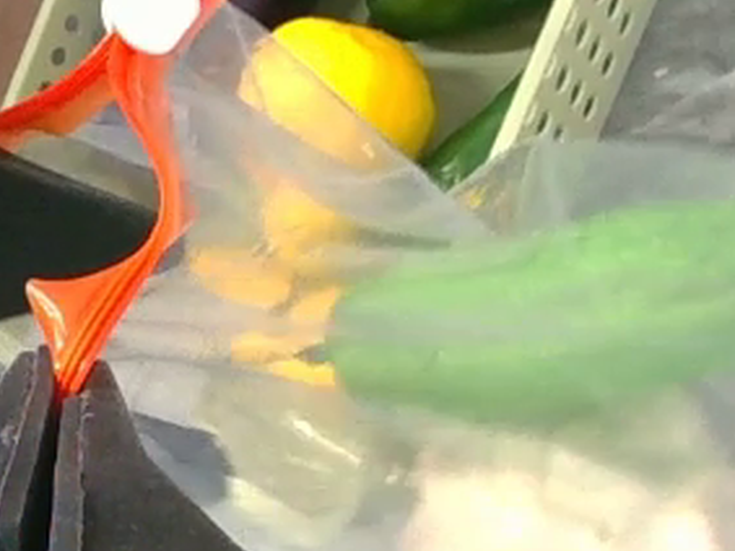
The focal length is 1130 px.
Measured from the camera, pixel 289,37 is 393 mm away.
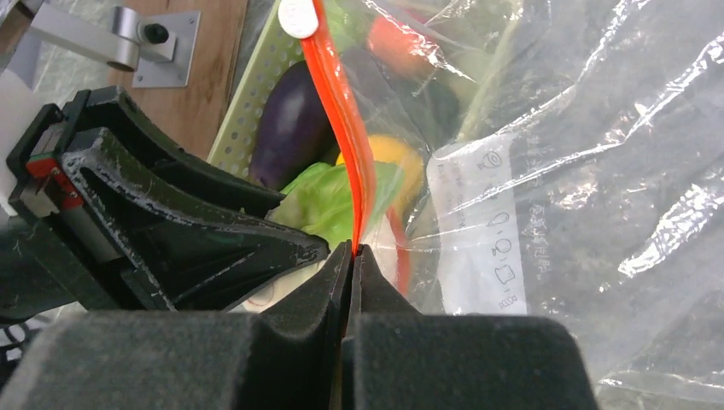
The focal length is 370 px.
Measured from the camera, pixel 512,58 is 331 mm away.
